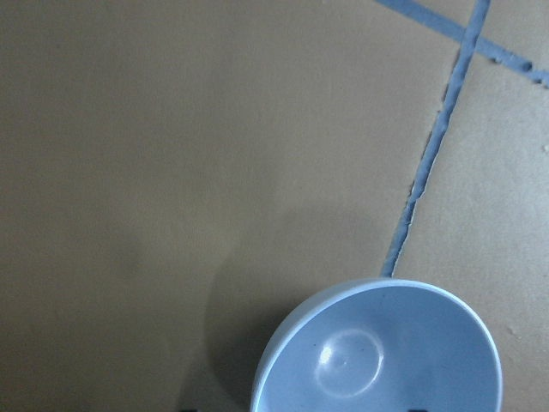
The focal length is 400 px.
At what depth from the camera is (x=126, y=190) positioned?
0.21 metres

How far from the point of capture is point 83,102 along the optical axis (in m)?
0.20

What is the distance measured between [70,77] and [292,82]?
117 millimetres

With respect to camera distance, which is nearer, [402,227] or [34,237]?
[34,237]

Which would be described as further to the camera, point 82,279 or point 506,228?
point 506,228

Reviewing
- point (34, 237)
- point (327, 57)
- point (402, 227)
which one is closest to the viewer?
point (34, 237)

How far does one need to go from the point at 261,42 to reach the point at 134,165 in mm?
97

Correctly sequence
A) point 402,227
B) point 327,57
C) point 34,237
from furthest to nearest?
point 402,227
point 327,57
point 34,237

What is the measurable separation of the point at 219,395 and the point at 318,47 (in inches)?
8.28

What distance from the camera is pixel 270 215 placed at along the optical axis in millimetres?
231

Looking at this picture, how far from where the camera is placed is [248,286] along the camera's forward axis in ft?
0.76

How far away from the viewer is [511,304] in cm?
27.5

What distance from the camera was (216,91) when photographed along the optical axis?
0.22 metres

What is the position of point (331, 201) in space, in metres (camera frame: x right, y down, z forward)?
(0.034, -0.004, 0.239)

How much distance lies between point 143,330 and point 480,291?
21.7 cm

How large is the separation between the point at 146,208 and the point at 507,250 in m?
0.23

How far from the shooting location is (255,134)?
225 mm

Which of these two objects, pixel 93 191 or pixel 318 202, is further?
pixel 318 202

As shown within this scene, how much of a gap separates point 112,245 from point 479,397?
0.21m

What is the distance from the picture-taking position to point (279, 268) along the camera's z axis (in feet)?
0.77

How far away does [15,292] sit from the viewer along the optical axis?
0.21m

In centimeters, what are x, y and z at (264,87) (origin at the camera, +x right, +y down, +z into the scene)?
(-0.6, -6.7, 22.4)

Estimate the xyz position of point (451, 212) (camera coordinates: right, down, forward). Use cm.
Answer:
(11.4, 0.3, 25.7)
